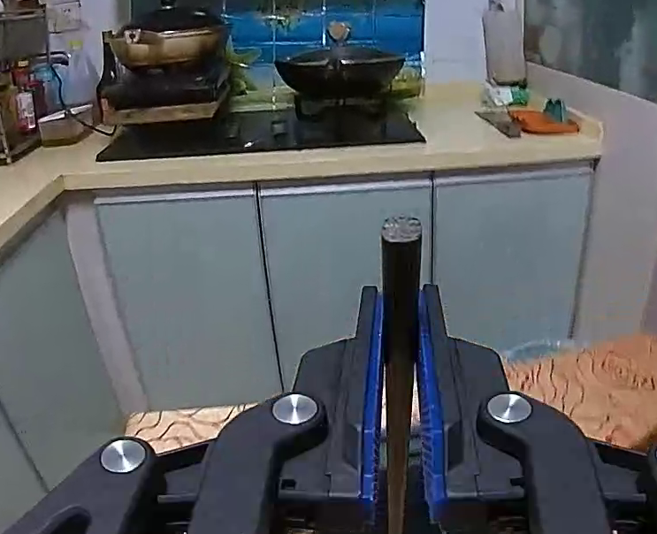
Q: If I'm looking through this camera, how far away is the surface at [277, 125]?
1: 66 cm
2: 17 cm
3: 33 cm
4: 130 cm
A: 4
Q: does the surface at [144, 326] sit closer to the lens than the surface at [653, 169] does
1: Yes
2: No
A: 2
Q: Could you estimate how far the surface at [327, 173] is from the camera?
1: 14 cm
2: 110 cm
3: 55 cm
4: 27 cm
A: 2
